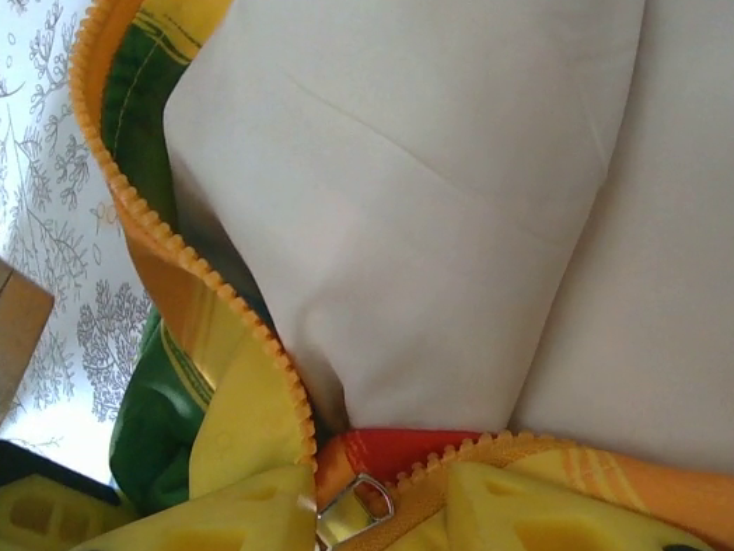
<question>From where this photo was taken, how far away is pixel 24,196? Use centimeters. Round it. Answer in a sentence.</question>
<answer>Pixel 24,196 has a depth from the camera of 25 cm.</answer>
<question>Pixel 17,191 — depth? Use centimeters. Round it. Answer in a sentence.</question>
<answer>The range from the camera to pixel 17,191 is 26 cm.</answer>
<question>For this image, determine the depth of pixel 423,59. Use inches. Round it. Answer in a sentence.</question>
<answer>From the lens, pixel 423,59 is about 3 in away.</answer>
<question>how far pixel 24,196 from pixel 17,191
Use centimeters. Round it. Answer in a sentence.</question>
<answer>Measured point to point, pixel 24,196 and pixel 17,191 are 1 cm apart.</answer>
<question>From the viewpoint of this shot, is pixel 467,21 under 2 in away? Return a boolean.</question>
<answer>False</answer>
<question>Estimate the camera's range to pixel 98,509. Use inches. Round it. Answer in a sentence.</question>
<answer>The z-distance from the camera to pixel 98,509 is 6 in.</answer>
